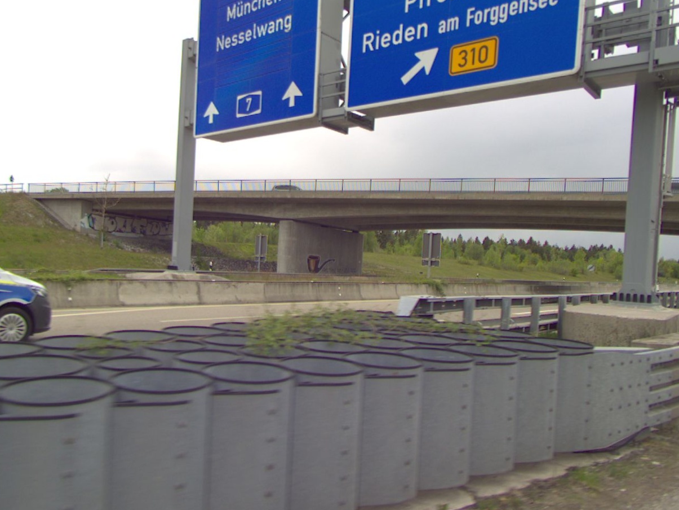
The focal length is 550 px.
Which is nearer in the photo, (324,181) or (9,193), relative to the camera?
(324,181)

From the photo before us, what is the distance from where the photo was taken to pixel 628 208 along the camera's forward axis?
38.8 ft

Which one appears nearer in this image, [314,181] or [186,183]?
[186,183]

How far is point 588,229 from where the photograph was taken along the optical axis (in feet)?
184

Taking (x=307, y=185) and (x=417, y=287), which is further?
(x=307, y=185)

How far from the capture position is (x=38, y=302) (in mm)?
8716

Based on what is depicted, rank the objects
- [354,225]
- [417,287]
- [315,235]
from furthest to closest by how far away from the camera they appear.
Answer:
[354,225] > [315,235] > [417,287]

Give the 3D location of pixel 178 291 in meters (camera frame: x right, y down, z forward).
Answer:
(-5.86, 1.30, 19.67)

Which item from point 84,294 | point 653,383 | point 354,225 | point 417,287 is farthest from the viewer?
point 354,225

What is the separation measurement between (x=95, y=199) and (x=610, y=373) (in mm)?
61555

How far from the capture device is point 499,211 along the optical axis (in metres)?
48.4

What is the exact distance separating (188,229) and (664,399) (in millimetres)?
17891

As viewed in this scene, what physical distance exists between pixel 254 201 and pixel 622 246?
4446 cm

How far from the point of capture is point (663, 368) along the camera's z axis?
557cm

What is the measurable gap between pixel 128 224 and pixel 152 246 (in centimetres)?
488

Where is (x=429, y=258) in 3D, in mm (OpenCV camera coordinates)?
(5654, 260, 36721)

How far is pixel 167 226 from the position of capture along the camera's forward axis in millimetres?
67907

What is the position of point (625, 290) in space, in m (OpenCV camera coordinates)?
(5.58, 0.70, 11.80)

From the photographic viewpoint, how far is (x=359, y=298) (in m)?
28.5

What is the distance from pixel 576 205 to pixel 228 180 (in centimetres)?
2995

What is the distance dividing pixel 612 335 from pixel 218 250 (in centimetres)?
6399

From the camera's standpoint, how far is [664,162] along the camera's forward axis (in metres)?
12.2

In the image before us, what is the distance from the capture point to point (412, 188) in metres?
48.4
